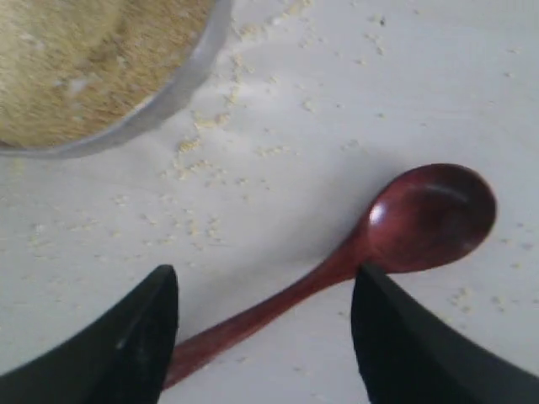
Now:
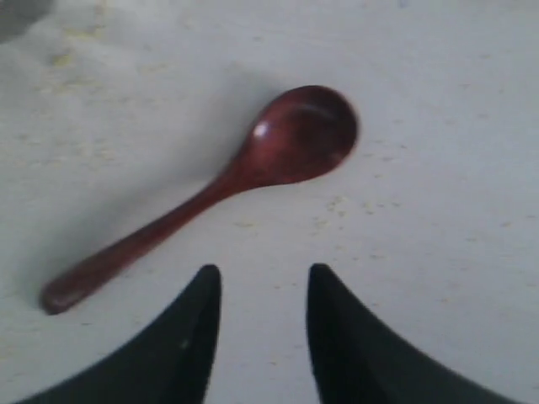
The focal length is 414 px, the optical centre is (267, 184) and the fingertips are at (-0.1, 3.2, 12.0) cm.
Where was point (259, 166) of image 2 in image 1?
[372, 251]
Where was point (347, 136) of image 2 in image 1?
[480, 221]
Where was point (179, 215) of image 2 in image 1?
[280, 301]
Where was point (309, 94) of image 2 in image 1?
[437, 174]
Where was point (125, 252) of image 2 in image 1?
[220, 339]
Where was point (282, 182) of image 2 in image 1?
[397, 270]
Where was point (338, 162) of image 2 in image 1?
[468, 251]
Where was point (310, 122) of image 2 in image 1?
[436, 204]
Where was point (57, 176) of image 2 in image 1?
[168, 255]
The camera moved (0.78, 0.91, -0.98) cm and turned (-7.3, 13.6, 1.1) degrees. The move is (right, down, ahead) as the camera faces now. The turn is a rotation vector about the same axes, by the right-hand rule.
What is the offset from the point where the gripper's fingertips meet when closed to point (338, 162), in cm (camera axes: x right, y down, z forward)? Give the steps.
Same point in image 1: (468, 251)
Lens distortion: too large to triangulate
Depth by eye ~ 19.7 cm
Right of the camera = (x - centre x) * depth / focal length = (338 - 267) * 19.7 / 414 = 3.4 cm
Down from the camera = (y - centre y) * depth / focal length = (162 - 184) * 19.7 / 414 = -1.0 cm
From the fingertips = (right, down, depth) - fingertips = (3.4, -1.0, 19.7) - (-0.1, 3.2, 12.0) = (3.5, -4.2, 7.7) cm
Between the fingers? no
